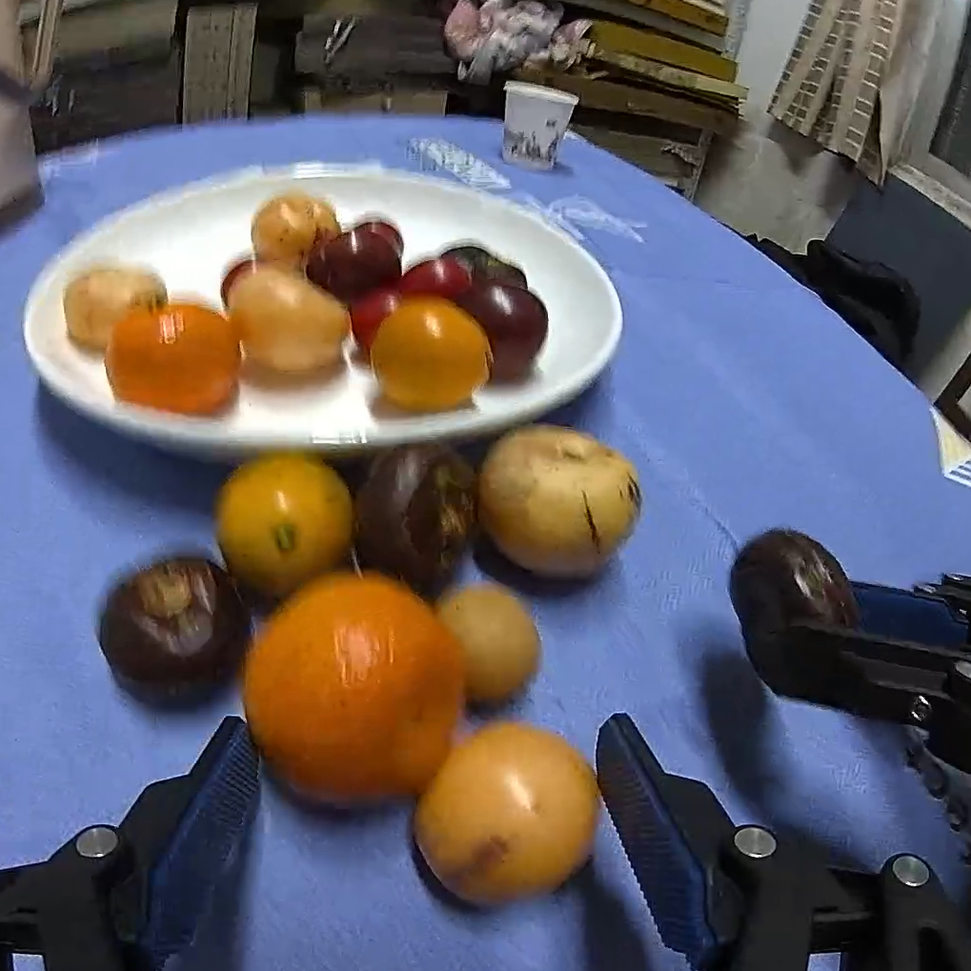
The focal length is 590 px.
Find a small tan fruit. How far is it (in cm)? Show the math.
Pixel: (491, 645)
Opposite edges: (473, 584), (513, 697)
Size in the image = √((513 - 473)² + (697 - 584)²) = 120 px
Real size ≈ 2.9 cm
Distance from the camera = focal length · real size / size in the image = 590 · 2.9 / 120 = 14.3 cm
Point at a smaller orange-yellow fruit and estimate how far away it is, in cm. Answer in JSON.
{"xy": [508, 812], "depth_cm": 10.5}
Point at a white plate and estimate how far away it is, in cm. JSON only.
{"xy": [551, 240], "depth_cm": 26.6}
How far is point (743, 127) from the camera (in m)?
1.154
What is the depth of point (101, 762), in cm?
12.5
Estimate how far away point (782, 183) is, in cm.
115.0
